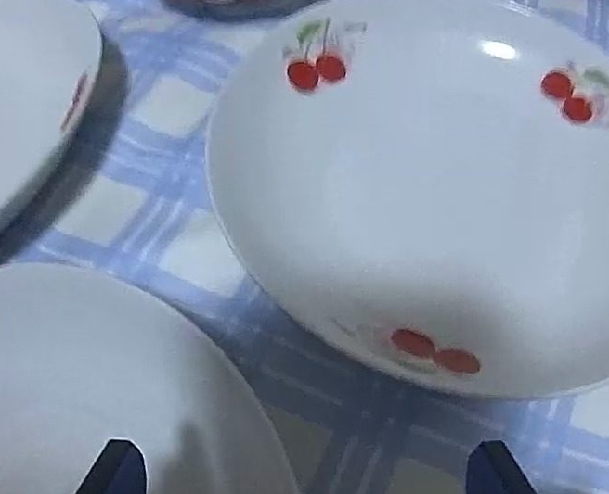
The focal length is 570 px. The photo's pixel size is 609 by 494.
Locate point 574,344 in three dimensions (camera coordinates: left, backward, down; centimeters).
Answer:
(-9.0, -17.4, 3.1)

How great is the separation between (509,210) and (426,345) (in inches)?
2.75

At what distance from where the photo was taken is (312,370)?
17.7 cm

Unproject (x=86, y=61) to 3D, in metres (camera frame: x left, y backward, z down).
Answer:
(0.093, -0.225, -0.081)

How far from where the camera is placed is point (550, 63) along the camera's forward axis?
23.7 cm

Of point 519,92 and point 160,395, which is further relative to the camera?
point 519,92

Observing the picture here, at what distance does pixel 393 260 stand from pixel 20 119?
181 mm

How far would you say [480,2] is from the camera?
23.9cm

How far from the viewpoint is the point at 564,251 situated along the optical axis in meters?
0.198

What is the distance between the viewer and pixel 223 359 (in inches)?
5.93

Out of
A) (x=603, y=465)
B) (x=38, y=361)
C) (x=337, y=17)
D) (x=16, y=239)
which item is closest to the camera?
(x=603, y=465)

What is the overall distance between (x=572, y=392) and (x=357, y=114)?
14.2 cm

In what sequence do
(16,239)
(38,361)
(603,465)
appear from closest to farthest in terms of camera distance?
(603,465) → (38,361) → (16,239)

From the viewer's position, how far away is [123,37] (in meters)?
0.267

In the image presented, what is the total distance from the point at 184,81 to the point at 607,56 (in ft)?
0.625

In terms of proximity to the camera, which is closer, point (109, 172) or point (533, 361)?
point (533, 361)

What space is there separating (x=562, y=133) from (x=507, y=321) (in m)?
0.098

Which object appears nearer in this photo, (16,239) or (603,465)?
(603,465)

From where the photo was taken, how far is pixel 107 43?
26.6cm

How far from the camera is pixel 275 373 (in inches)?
6.95

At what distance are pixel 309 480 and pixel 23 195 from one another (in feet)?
0.455

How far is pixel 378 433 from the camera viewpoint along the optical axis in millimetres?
167

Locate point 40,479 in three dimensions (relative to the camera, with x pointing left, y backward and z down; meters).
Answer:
(0.086, -0.160, 0.074)
